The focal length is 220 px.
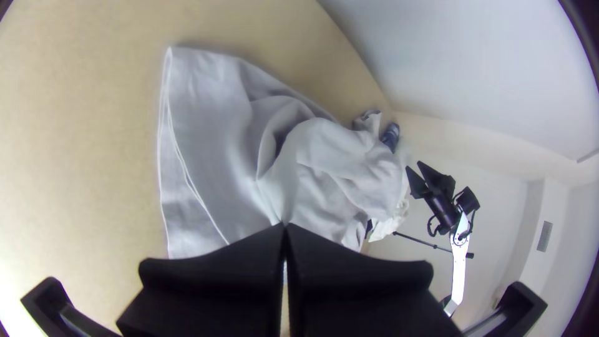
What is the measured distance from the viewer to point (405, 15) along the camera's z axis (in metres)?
0.373

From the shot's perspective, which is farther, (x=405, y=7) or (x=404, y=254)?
(x=404, y=254)

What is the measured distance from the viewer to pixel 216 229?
195 mm

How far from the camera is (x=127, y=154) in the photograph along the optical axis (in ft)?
0.468

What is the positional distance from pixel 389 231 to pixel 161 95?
71.0 centimetres

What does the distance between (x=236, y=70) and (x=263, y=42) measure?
6.0 centimetres

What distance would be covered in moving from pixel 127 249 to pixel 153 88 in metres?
0.148

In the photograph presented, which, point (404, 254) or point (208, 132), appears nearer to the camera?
point (208, 132)

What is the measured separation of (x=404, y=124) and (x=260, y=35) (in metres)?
1.157

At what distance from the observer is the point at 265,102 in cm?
22.2

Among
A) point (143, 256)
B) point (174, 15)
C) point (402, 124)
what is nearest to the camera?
point (174, 15)

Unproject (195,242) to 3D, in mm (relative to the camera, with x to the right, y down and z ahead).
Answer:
(-89, 70, 196)

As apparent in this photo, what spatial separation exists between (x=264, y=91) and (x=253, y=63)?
0.035 meters

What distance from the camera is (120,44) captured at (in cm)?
11.1

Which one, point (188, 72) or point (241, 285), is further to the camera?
point (188, 72)

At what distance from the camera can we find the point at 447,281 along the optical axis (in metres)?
1.083

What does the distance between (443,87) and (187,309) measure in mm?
935

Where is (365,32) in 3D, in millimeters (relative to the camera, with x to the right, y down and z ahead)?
(246, -425, 515)

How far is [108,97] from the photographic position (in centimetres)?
11.9

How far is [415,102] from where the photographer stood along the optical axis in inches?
34.03

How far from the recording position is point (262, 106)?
21.9 centimetres

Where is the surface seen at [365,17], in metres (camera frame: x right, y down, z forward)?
(0.224, -0.427, 0.445)

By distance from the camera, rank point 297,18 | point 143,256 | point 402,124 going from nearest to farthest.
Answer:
point 143,256
point 297,18
point 402,124
